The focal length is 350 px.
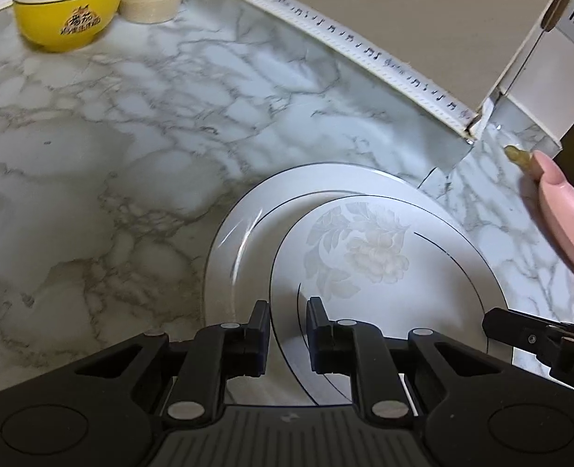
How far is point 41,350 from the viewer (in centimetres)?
15.4

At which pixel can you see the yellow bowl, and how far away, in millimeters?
[69,9], 236 millimeters

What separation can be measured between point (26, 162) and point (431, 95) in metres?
0.38

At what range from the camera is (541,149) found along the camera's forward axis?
0.45 m

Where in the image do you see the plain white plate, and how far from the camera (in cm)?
[241, 240], 18.0 cm

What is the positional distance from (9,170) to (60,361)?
0.16 metres

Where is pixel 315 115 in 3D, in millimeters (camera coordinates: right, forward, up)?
(29, 337, 118)

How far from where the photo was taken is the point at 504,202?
0.36 m

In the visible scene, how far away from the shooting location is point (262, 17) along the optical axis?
357 millimetres

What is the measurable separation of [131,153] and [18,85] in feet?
0.58

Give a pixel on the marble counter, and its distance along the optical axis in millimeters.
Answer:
[83,156], 232 millimeters

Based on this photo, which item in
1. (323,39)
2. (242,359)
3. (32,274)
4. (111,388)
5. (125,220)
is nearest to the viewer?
(111,388)

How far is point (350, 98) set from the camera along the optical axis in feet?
1.18

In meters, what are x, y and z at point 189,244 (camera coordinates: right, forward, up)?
(-0.063, 0.221, -0.008)

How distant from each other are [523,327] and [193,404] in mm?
209

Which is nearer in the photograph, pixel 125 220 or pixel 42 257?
pixel 42 257

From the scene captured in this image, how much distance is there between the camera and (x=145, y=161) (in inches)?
9.71

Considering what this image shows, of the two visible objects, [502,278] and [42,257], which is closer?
[42,257]

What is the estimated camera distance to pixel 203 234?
228 mm

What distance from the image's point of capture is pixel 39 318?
16.3 centimetres
